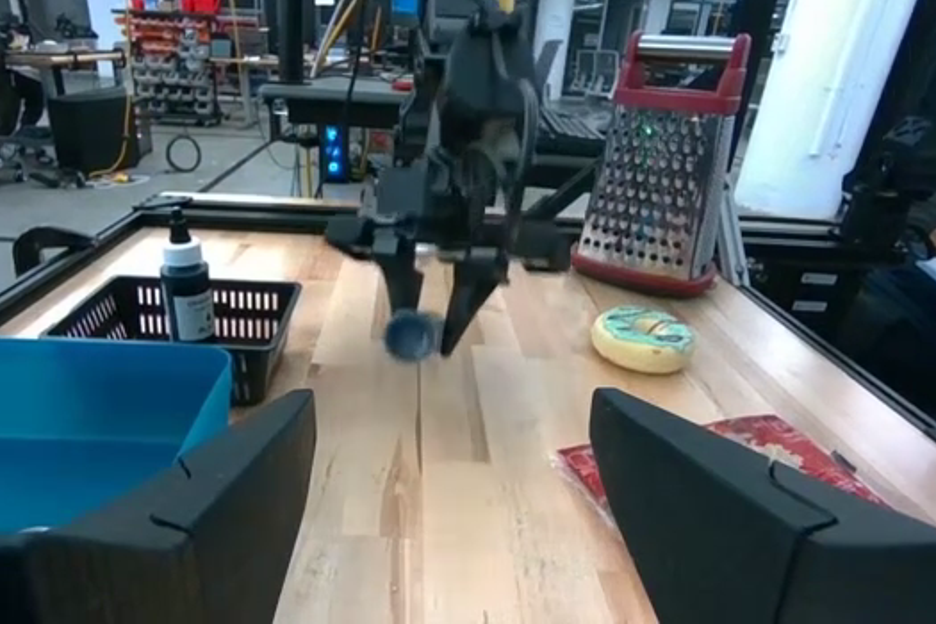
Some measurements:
Is the bottle seen at 188,295 less than 700 millimetres away from the gripper tips or not?
yes
Determine if the black basket seen at 120,314 is positioned left of the end effector.
yes
Need depth of the black basket seen at 120,314 from the camera. Measure in mm.
461 millimetres
